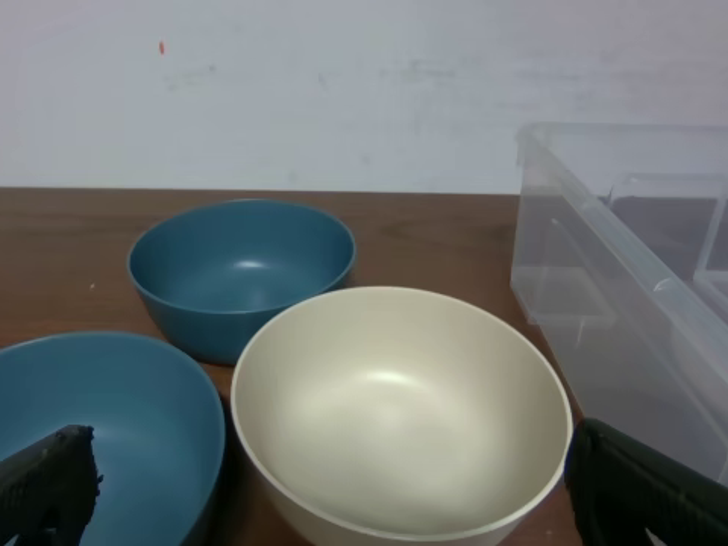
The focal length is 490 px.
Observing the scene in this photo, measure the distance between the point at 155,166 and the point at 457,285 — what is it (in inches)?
15.50

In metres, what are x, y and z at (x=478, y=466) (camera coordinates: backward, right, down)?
(-0.287, 0.065, 0.111)

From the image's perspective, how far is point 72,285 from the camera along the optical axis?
42.0cm

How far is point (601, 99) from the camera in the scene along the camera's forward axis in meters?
0.563

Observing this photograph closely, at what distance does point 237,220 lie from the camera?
436 mm

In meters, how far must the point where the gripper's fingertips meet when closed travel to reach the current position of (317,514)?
0.114

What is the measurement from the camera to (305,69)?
1.743 ft

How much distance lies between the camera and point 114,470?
265mm

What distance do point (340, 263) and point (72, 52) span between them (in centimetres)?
40.0

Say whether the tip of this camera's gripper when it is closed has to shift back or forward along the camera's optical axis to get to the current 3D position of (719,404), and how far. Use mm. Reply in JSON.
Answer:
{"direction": "forward", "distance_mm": 98}

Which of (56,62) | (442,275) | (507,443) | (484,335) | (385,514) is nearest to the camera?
(385,514)

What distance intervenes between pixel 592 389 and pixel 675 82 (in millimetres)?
422

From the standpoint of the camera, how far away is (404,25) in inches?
20.15

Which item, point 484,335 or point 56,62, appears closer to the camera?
point 484,335

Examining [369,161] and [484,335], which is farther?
[369,161]

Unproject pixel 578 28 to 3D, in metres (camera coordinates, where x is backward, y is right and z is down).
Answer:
(-0.523, 0.219, -0.252)

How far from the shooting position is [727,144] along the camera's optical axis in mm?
412

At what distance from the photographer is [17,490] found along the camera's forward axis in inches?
2.66

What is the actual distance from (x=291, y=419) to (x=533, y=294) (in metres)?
0.213

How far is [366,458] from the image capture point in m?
0.287

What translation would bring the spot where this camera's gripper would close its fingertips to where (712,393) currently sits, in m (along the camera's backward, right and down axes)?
(-0.102, 0.140, 0.012)

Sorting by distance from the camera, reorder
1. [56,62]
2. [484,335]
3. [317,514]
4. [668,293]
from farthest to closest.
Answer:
[56,62] > [484,335] > [668,293] > [317,514]

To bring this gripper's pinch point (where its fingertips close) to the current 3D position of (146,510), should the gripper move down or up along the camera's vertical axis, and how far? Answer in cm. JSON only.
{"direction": "down", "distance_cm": 9.1}

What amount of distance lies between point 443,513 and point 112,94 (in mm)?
543

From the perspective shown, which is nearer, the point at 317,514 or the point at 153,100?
the point at 317,514

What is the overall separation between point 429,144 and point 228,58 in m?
0.246

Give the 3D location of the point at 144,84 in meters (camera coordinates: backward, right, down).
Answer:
(-0.533, -0.247, -0.213)
